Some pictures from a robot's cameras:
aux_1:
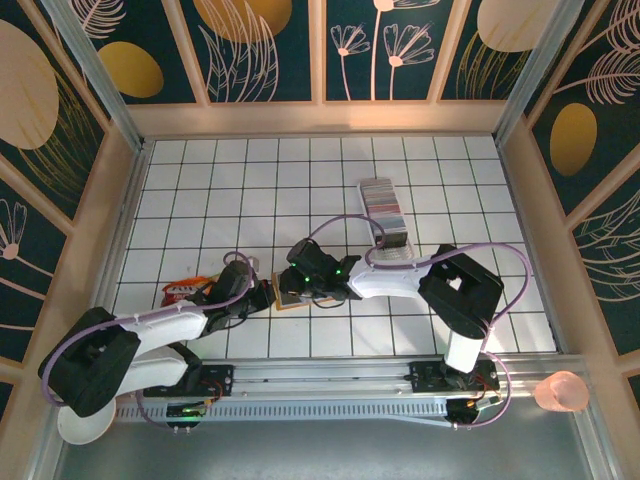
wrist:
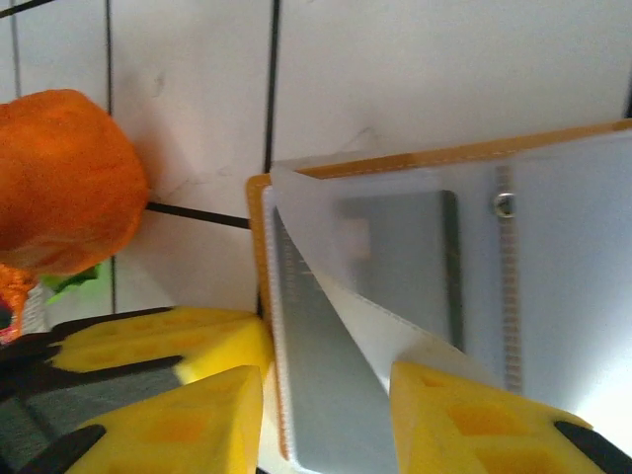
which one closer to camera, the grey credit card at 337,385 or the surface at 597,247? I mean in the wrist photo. the surface at 597,247
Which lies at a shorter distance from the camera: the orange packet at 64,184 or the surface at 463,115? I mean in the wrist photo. the surface at 463,115
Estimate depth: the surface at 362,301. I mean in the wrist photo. 10.6 centimeters
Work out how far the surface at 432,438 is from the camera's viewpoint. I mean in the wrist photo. 6.1 centimeters
